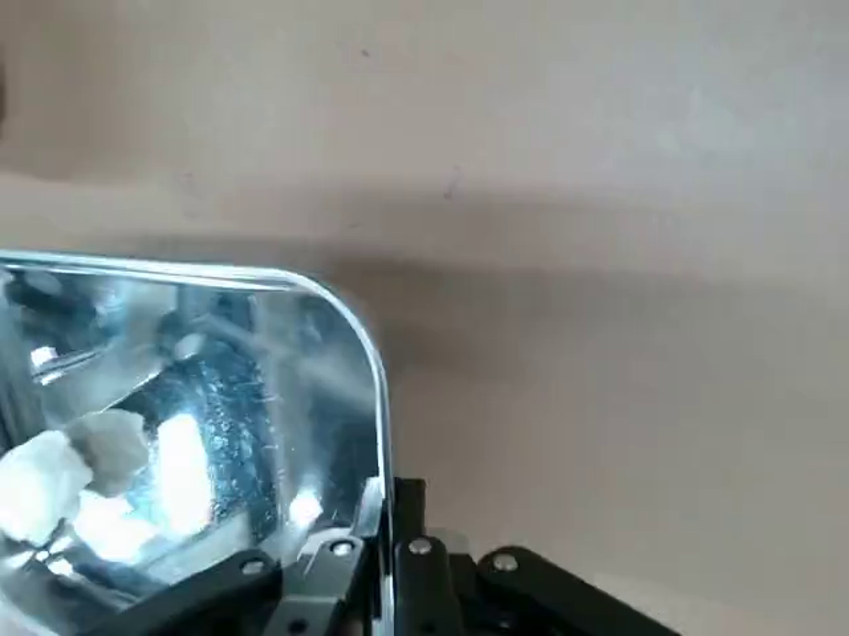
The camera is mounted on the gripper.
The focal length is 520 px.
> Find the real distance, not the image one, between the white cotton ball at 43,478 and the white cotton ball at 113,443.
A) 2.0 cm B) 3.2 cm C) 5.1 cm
B)
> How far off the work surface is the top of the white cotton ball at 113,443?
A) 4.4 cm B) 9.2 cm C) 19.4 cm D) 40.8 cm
C)
